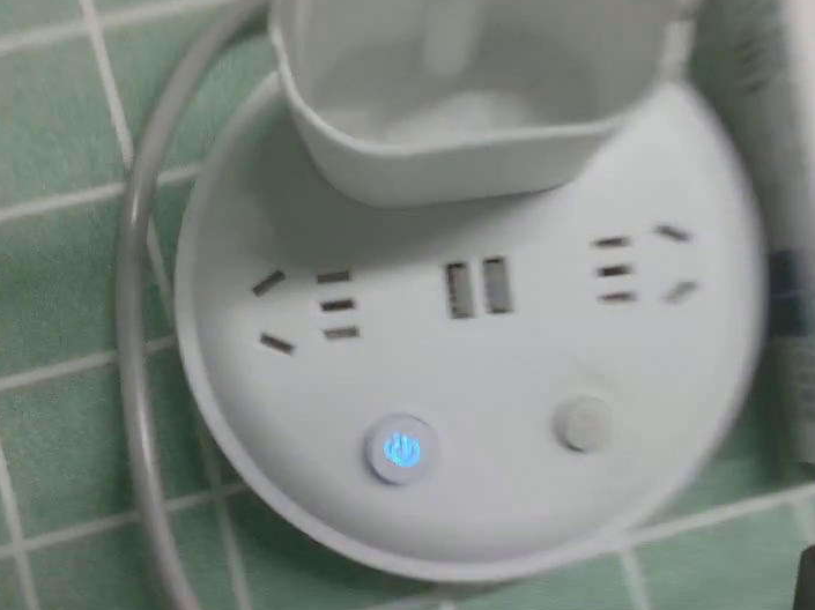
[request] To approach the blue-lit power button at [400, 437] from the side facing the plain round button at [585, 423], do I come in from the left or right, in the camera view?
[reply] right
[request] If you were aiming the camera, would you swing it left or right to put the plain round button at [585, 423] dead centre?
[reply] right
